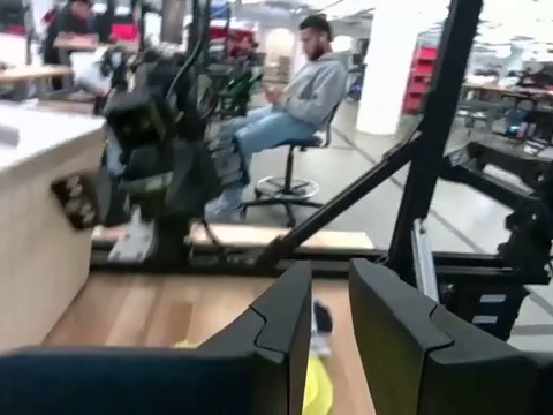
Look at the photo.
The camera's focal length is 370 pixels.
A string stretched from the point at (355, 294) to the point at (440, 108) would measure 20.7 inches.
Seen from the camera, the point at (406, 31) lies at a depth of 161.6 inches.
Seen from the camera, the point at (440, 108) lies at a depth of 21.3 inches.
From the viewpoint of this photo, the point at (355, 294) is 3.7 inches away.
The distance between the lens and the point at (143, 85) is 15.3 inches.
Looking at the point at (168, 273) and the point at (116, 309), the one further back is the point at (168, 273).
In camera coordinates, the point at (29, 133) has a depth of 18.0 inches.
